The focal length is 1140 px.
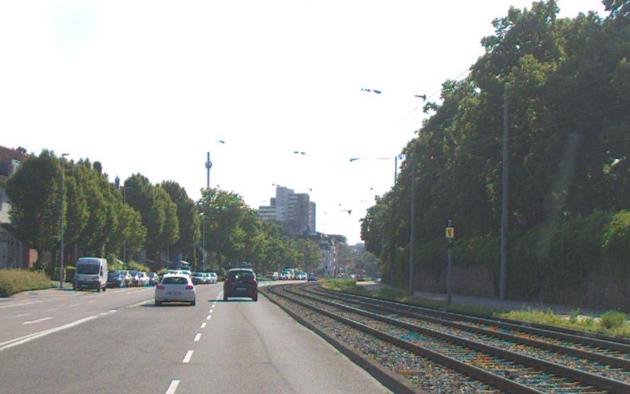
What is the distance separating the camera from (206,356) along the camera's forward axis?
2058 cm

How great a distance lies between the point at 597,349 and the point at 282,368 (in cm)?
938

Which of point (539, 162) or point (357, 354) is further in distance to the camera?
point (539, 162)

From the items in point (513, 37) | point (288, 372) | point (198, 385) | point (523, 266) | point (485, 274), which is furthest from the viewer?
point (513, 37)

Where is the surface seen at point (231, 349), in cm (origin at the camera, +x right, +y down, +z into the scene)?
(-165, 286, 2236)

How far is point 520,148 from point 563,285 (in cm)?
2030

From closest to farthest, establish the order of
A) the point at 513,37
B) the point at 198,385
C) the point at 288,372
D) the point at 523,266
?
1. the point at 198,385
2. the point at 288,372
3. the point at 523,266
4. the point at 513,37

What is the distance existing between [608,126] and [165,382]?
42.6 metres

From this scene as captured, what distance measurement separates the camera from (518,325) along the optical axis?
3287 centimetres

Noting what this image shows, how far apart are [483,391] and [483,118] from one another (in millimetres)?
57105

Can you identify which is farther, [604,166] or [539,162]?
[604,166]

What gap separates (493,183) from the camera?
71415 mm

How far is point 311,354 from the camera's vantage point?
21.0 metres

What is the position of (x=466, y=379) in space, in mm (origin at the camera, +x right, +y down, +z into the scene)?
(2259, 2590, 16945)

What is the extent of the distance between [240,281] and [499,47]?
2244 cm

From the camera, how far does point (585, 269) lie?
46397 mm

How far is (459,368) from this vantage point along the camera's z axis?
61.7ft

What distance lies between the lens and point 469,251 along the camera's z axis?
67.2 m

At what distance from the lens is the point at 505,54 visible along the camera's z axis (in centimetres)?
6946

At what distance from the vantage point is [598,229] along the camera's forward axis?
44.3 meters

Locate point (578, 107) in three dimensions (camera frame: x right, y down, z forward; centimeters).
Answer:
(1268, -406, 5561)

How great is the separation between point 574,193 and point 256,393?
51.5 m

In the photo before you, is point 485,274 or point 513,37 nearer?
point 485,274
